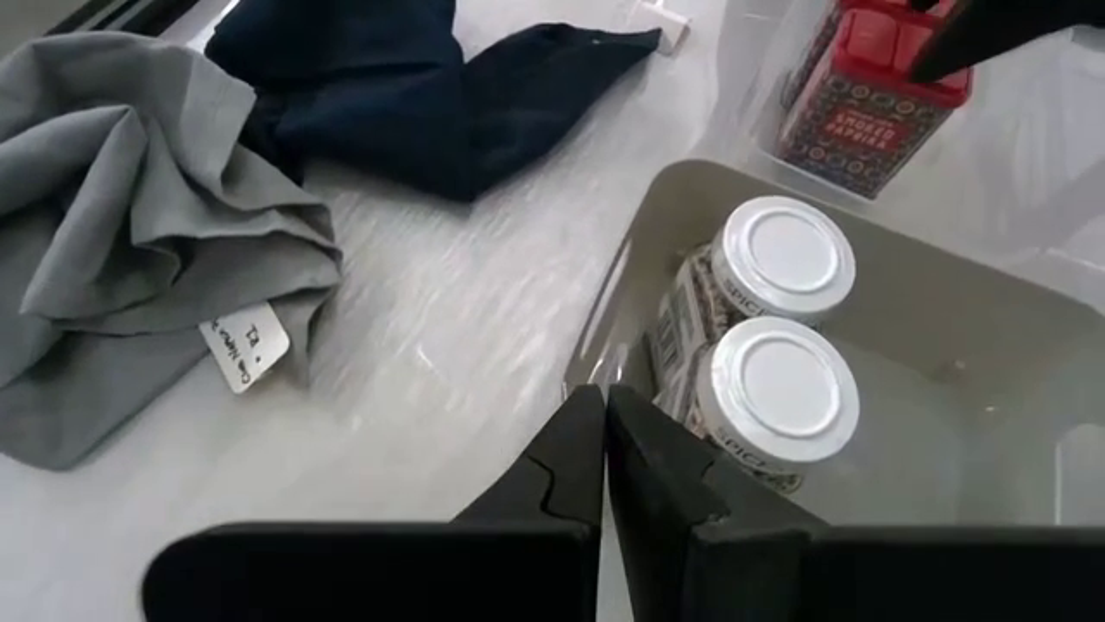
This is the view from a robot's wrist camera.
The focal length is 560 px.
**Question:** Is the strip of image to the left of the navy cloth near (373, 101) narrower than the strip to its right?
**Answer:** yes

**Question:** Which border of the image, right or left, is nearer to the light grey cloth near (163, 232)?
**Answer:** left

